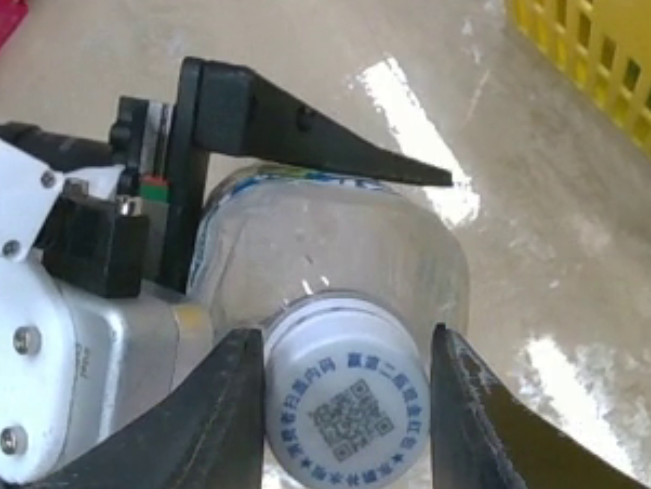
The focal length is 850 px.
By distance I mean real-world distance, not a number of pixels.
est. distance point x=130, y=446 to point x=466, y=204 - 38.6 cm.
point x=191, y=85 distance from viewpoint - 20.8 cm.
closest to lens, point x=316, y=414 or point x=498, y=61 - Point x=316, y=414.
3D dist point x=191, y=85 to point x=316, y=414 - 10.2 cm.
